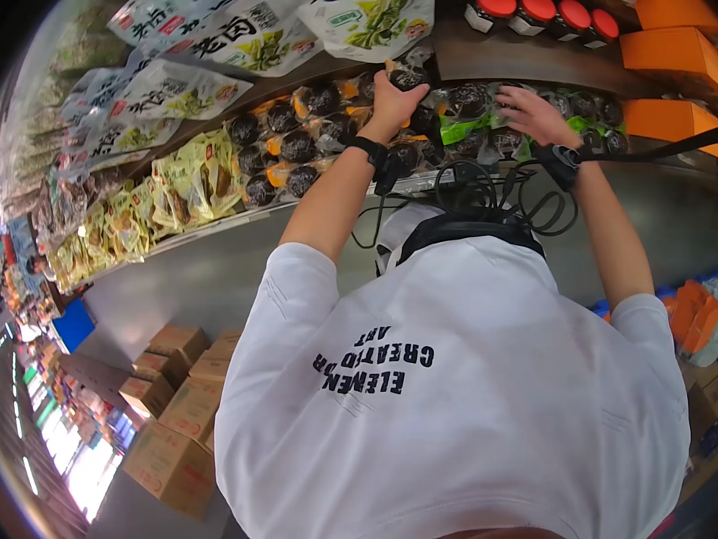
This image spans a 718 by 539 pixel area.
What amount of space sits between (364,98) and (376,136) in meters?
0.23

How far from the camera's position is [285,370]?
0.20m

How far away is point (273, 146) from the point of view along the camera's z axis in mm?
583

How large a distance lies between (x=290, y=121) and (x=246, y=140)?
125mm

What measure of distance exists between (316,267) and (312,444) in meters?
0.18

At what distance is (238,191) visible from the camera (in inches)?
26.77

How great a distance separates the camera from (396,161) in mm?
418

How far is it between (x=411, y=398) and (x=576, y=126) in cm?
70.4

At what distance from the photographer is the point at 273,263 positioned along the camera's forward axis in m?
0.29

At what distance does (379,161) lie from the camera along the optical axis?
0.38 metres

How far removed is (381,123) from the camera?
1.222 ft

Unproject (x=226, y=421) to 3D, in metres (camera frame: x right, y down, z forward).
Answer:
(-0.103, 0.113, 0.169)

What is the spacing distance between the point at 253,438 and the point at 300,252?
194mm

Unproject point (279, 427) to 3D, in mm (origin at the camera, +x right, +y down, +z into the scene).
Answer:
(-55, 105, 157)

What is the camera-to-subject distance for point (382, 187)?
0.41m

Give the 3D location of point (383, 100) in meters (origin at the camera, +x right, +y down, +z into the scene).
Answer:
(0.036, -0.275, 0.388)

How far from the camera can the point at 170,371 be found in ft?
5.24
